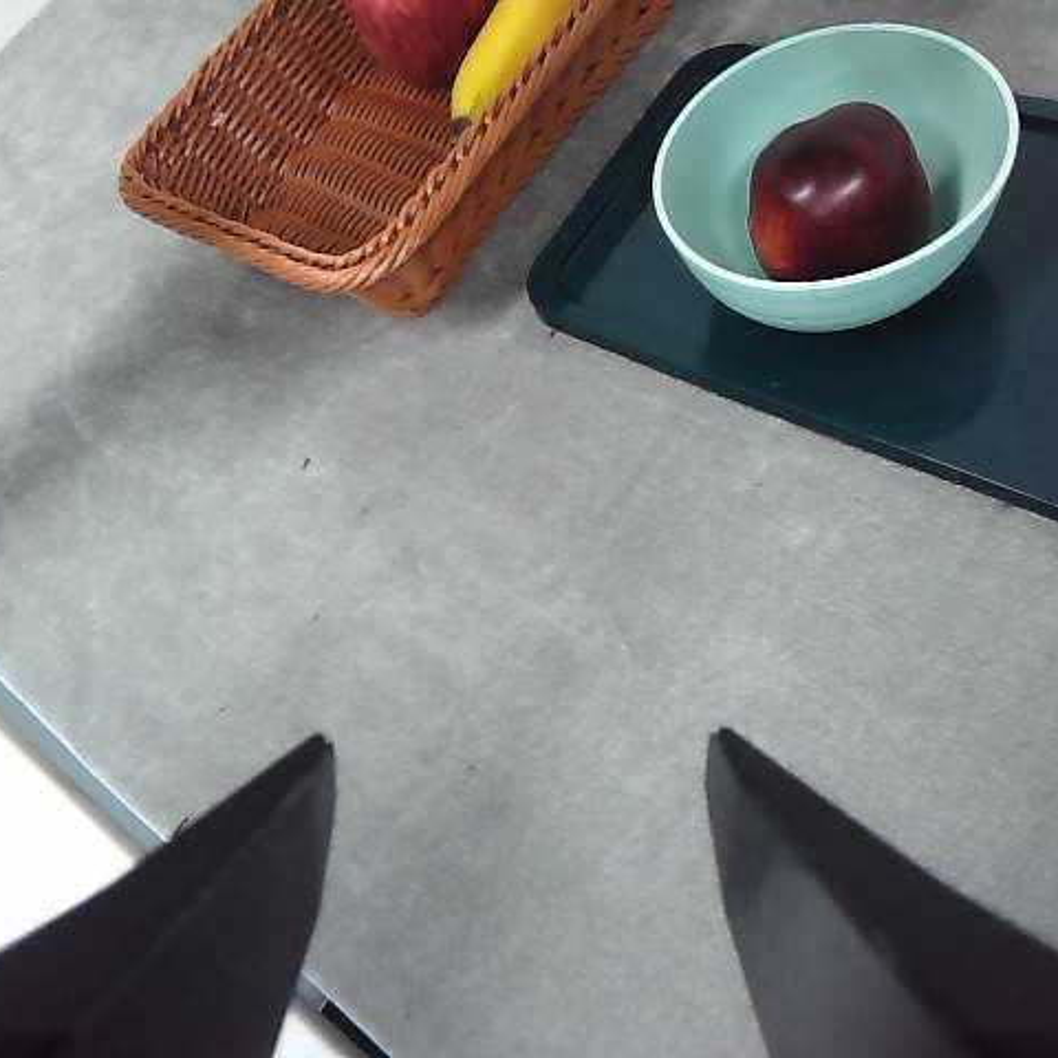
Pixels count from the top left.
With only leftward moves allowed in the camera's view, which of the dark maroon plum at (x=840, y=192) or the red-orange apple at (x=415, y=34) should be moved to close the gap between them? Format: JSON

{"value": "the dark maroon plum"}

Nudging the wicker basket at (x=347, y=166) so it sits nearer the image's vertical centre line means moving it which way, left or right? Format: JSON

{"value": "right"}

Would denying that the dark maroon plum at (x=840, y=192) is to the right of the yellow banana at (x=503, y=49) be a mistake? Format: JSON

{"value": "yes"}

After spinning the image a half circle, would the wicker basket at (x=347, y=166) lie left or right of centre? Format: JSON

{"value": "right"}

